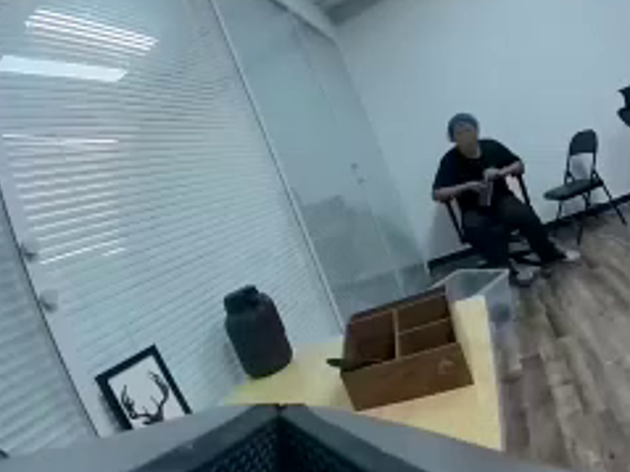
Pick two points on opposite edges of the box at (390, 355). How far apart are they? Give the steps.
True span ≈ 18.7 cm
Edges: (342, 370), (453, 337)
Apparent span = √((453 − 342)² + (370 − 337)²) = 116 px
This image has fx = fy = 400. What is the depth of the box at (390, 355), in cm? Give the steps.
Depth = focal length × true span / apparent span = 400 × 18.7 / 116 = 64.5 cm
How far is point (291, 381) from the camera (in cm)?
85.5
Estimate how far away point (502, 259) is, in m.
2.590
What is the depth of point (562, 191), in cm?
268.8
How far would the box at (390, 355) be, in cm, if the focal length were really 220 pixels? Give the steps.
Depth = focal length × true span / apparent span = 220 × 18.7 / 116 = 35.5 cm
